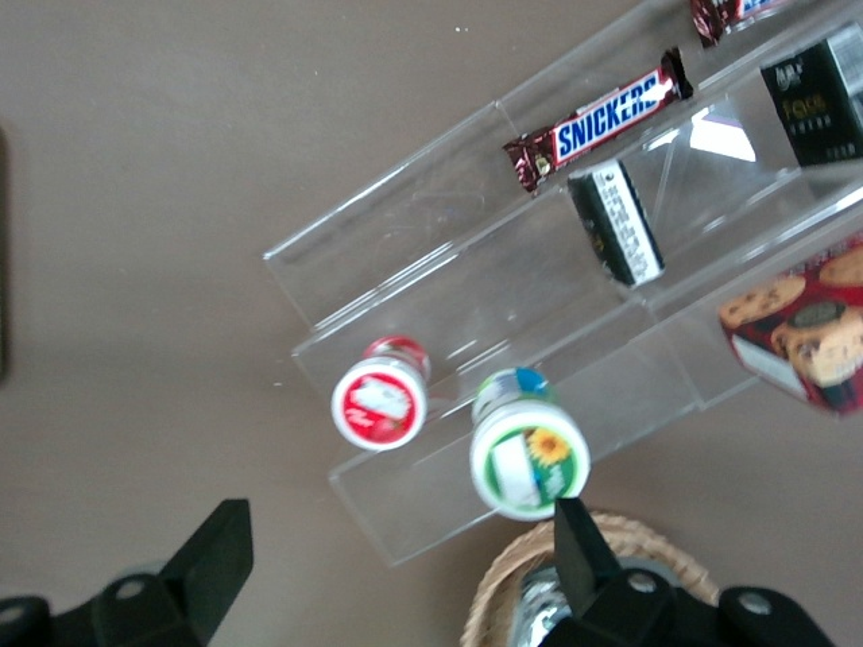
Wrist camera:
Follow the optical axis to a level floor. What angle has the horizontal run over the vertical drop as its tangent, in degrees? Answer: 12
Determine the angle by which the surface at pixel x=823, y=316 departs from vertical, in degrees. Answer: 3
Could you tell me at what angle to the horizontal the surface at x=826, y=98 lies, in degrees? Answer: 85
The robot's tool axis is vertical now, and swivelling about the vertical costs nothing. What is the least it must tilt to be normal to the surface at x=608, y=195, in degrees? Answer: 3
